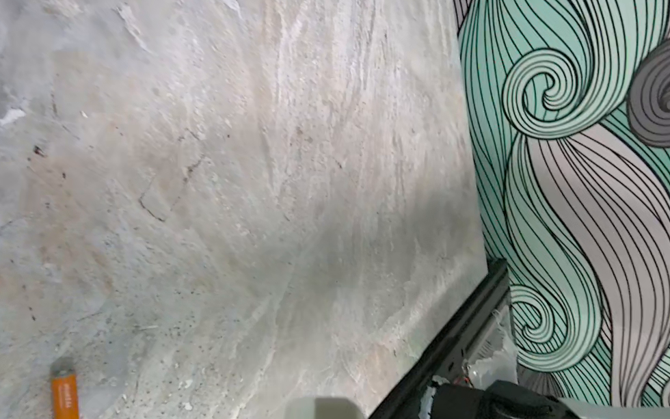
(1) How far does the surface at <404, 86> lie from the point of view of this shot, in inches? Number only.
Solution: 20
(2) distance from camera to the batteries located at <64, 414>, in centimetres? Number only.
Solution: 21
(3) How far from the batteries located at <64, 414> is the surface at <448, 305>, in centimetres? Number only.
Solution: 44
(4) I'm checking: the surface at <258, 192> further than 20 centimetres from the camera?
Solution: Yes
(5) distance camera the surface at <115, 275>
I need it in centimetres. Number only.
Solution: 24
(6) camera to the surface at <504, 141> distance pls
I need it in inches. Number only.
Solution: 27
